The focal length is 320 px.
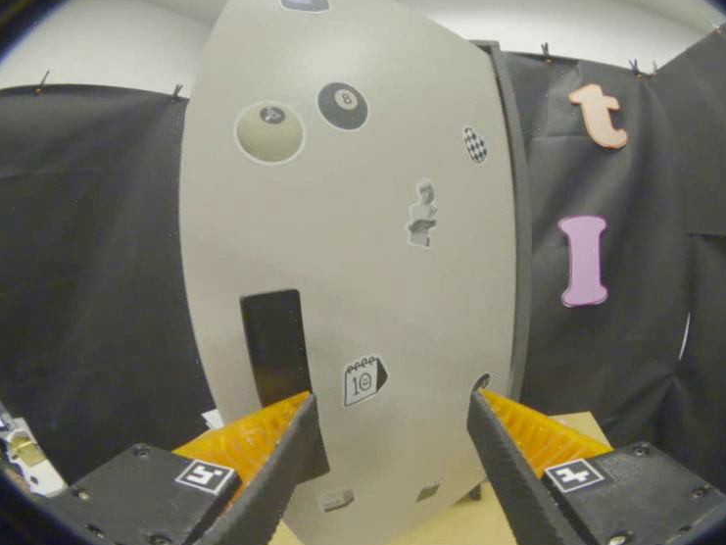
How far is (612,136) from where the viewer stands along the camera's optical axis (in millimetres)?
854

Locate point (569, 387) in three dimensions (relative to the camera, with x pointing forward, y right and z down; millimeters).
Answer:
(982, 795, 510)

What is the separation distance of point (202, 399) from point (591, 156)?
6.262 feet

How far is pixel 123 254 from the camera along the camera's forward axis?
0.977 meters

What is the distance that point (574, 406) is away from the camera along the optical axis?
38.29 inches

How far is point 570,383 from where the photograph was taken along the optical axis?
3.214ft

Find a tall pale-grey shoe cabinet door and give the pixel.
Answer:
(357,239)

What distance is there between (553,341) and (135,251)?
162.0 centimetres

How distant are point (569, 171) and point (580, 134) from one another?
0.195 meters

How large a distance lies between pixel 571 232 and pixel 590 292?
0.848 feet

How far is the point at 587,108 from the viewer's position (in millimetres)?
874

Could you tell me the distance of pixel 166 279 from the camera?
3.630 ft

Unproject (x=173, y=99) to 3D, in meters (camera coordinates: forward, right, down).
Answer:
(1.098, -0.905, -0.935)

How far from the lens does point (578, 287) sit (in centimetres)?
96.3

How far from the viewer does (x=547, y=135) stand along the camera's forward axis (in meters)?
0.955
